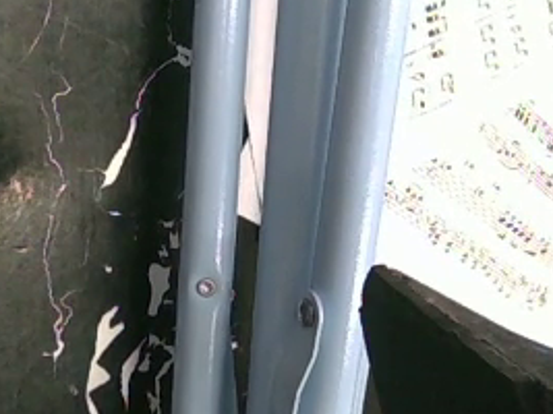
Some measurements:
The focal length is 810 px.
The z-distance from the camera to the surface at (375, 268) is 6 inches.
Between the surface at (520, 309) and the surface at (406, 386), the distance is 9 inches.
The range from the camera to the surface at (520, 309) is 14 inches.
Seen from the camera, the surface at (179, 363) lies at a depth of 8 inches.
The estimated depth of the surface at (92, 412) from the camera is 8 inches.
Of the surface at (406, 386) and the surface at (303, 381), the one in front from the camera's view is the surface at (406, 386).
